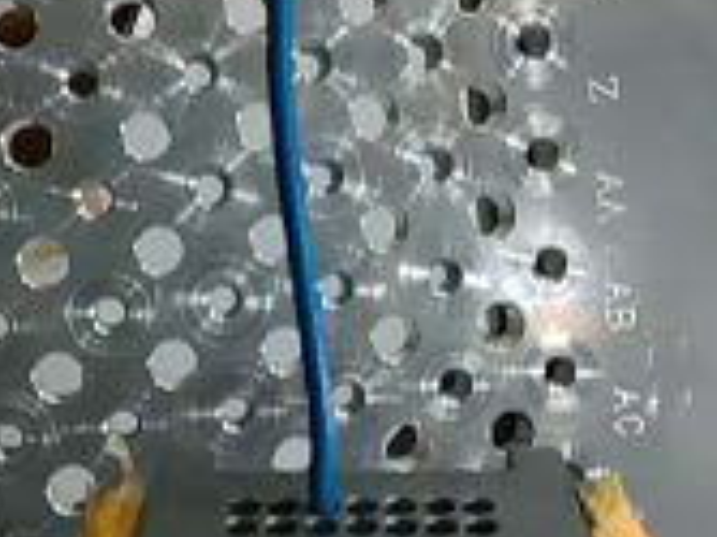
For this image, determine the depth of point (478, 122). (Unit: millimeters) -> About 235 mm.
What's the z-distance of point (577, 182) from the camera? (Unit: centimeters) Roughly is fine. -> 24 cm.
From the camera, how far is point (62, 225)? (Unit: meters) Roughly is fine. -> 0.22 m from the camera.
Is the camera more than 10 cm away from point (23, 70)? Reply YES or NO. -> YES
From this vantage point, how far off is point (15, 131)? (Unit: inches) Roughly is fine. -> It's roughly 9 in from the lens.
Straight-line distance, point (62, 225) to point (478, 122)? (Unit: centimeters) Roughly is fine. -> It comes to 8 cm.
